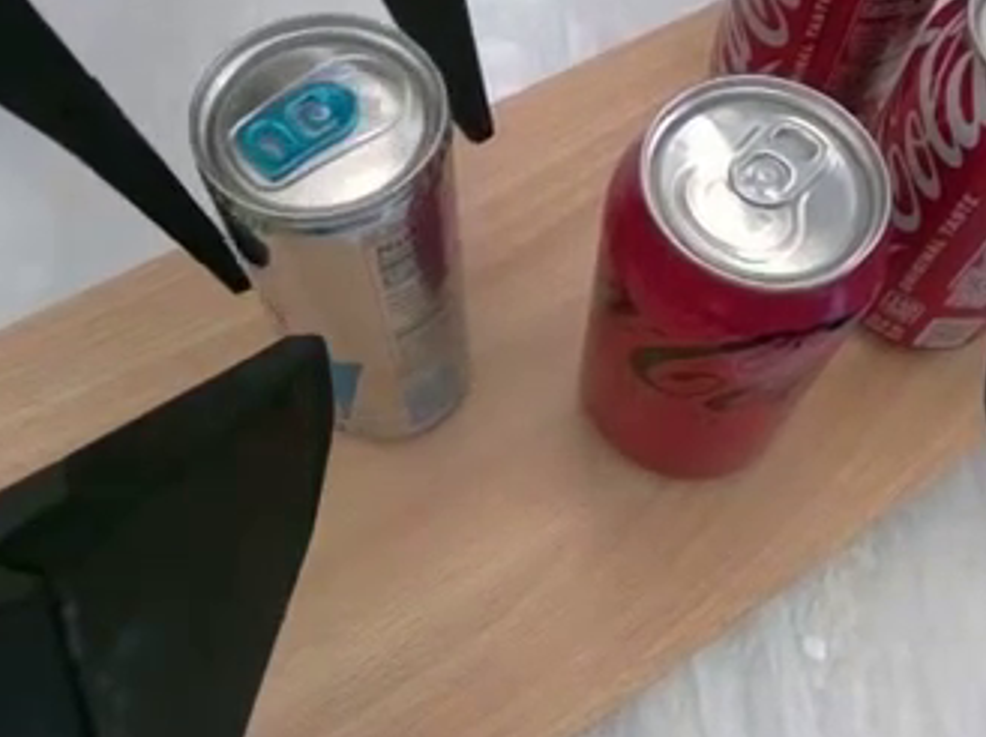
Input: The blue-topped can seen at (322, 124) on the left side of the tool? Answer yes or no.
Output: yes
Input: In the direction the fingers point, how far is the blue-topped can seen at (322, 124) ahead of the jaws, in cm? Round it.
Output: 10 cm
